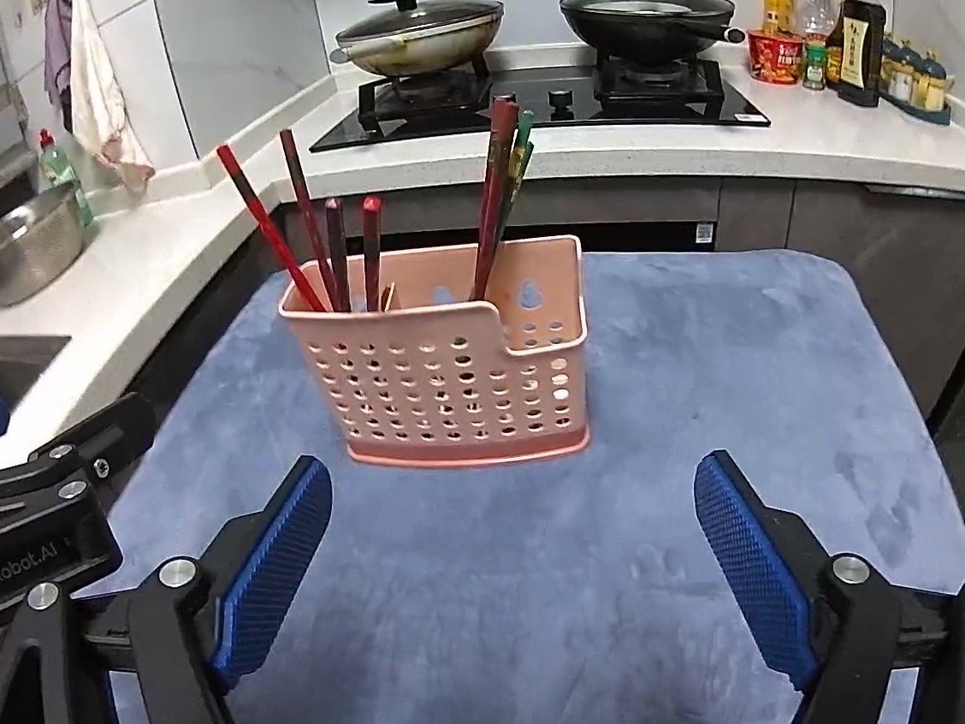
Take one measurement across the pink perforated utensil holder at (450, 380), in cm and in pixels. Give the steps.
Physical size ≈ 17.5 cm
Edge pixels: (311, 369), (584, 344)
Size in the image = √((584 − 311)² + (369 − 344)²) = 274 px
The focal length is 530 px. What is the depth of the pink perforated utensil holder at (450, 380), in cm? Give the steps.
Depth = focal length × physical size / size in the image = 530 × 17.5 / 274 = 33.9 cm
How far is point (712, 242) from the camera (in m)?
0.764
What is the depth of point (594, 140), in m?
0.710
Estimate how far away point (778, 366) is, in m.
0.414
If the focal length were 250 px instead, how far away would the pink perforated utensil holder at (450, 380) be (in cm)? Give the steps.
Depth = focal length × physical size / size in the image = 250 × 17.5 / 274 = 16.0 cm
